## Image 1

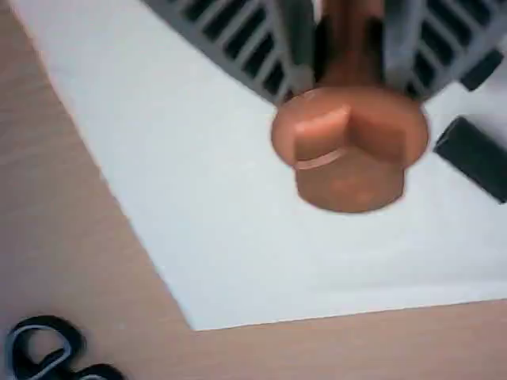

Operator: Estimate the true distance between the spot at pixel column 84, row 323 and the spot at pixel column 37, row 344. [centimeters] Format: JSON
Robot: {"estimate_cm": 2.7}
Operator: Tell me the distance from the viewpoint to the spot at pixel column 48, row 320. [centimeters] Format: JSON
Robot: {"estimate_cm": 21.6}
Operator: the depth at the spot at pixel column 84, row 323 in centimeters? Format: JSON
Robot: {"estimate_cm": 22.5}
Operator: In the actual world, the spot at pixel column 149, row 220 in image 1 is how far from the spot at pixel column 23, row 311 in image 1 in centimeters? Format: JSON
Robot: {"estimate_cm": 9.0}
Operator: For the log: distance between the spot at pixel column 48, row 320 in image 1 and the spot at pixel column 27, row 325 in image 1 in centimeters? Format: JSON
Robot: {"estimate_cm": 1.1}
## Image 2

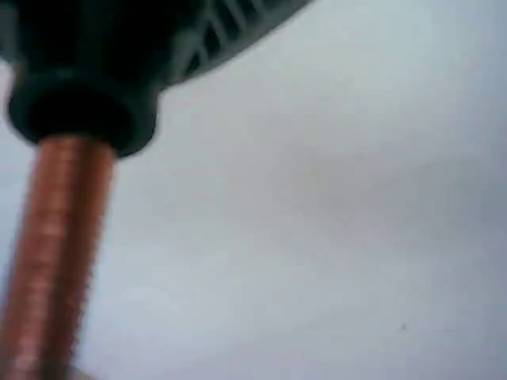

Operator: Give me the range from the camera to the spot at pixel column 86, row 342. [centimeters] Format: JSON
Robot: {"estimate_cm": 21.7}
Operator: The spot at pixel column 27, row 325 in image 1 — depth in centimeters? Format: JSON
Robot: {"estimate_cm": 21.1}
